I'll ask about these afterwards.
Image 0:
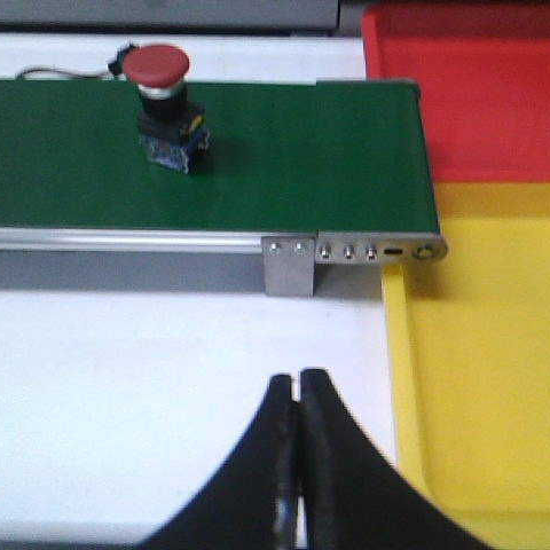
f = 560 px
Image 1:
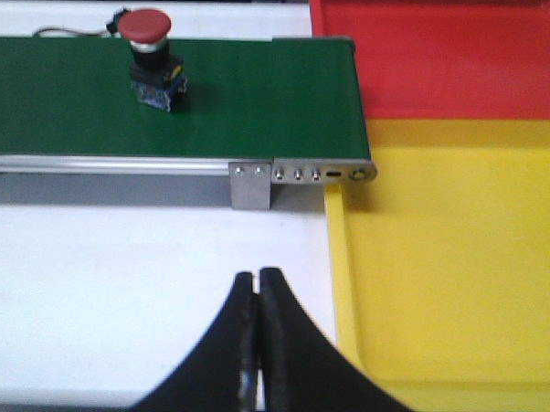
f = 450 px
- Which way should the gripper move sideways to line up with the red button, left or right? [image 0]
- Left.
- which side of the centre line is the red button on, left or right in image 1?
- Left.
